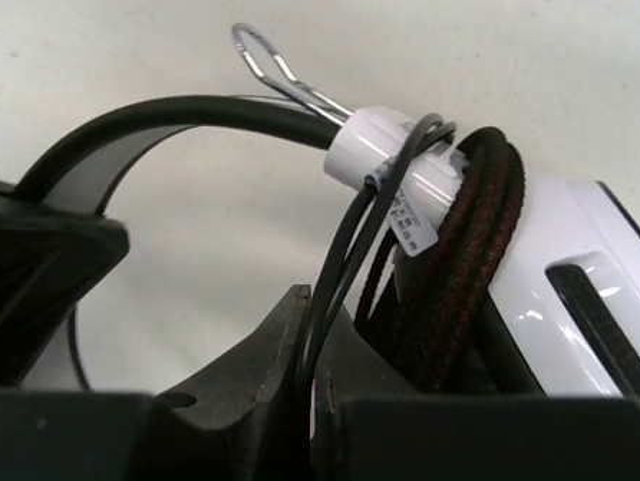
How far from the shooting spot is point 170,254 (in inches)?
11.32

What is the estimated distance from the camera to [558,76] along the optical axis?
25.2cm

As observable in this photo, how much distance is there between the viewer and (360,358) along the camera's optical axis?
0.09 meters

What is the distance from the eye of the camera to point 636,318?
102mm

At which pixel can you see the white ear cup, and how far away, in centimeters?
(609, 302), 10.4 centimeters

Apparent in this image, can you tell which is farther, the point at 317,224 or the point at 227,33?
the point at 227,33

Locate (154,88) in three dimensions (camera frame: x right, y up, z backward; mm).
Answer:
(-88, 81, -301)

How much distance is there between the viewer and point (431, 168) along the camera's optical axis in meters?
0.12

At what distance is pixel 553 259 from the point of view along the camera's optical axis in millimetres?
110

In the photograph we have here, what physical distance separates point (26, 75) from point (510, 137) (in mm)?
267

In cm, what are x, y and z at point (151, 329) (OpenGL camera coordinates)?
(-8.5, -4.5, -28.5)

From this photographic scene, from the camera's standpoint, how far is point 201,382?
8.3 centimetres

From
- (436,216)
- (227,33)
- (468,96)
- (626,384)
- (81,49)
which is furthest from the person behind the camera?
(81,49)

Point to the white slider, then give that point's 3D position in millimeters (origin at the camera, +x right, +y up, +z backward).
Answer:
(379,151), at (13, 19, -121)

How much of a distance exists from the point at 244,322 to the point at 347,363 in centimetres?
18.8

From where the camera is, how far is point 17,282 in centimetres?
15.2

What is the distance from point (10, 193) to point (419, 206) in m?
0.12

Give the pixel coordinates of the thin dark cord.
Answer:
(343, 244)

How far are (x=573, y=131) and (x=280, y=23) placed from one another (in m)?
0.15

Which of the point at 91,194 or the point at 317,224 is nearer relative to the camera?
the point at 91,194
